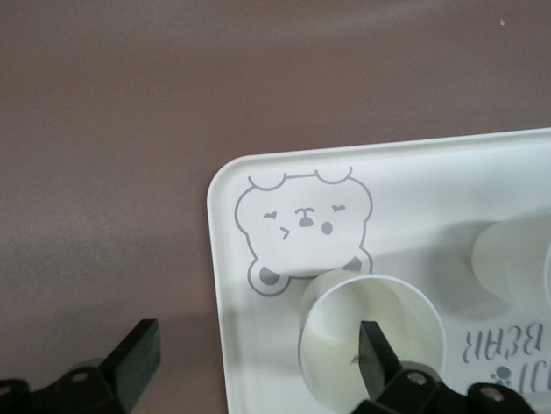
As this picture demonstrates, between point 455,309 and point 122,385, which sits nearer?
point 122,385

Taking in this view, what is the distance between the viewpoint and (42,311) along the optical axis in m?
0.251

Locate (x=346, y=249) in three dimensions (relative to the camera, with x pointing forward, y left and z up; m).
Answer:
(0.255, -0.053, -0.032)

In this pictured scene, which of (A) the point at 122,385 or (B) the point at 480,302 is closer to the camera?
(A) the point at 122,385

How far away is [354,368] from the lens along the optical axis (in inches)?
9.40

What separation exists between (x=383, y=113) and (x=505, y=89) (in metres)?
0.100

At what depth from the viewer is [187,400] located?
251 mm

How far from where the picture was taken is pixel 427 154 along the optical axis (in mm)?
259

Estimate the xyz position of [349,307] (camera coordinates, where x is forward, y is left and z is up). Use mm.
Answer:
(253, -56, -75)

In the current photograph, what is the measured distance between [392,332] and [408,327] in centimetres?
1.9

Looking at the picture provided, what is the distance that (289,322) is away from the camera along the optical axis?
0.826 ft

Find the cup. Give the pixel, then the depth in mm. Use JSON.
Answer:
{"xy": [335, 341], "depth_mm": 252}

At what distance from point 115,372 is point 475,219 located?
258mm

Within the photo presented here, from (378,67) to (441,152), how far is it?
0.081 metres

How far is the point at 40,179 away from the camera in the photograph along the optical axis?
0.833ft

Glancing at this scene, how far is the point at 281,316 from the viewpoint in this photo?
0.827 ft

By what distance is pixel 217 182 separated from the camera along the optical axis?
0.247 meters
